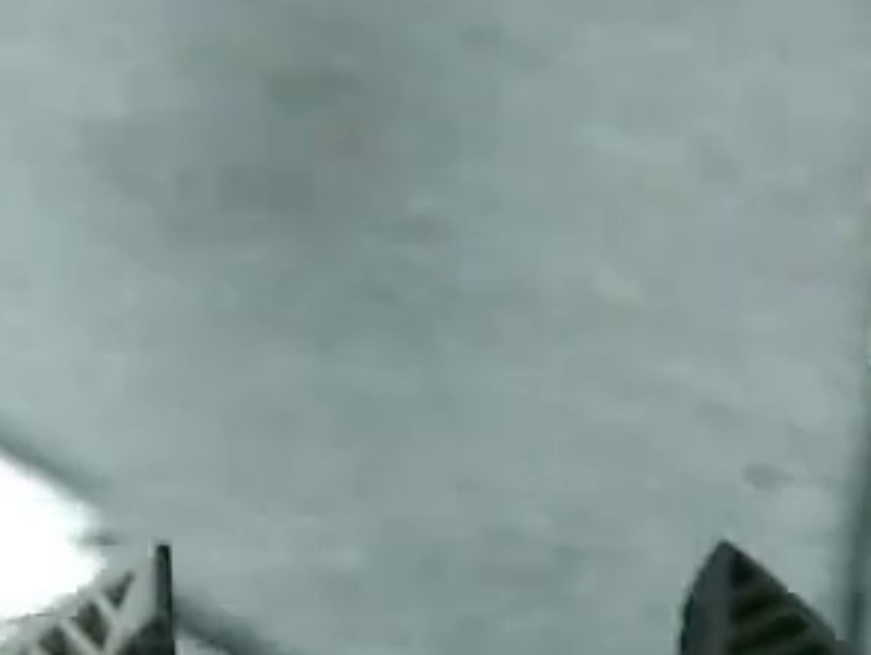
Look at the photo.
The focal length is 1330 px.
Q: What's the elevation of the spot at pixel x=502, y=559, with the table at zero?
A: 0.000 m.
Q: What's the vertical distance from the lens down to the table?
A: 0.291 m.
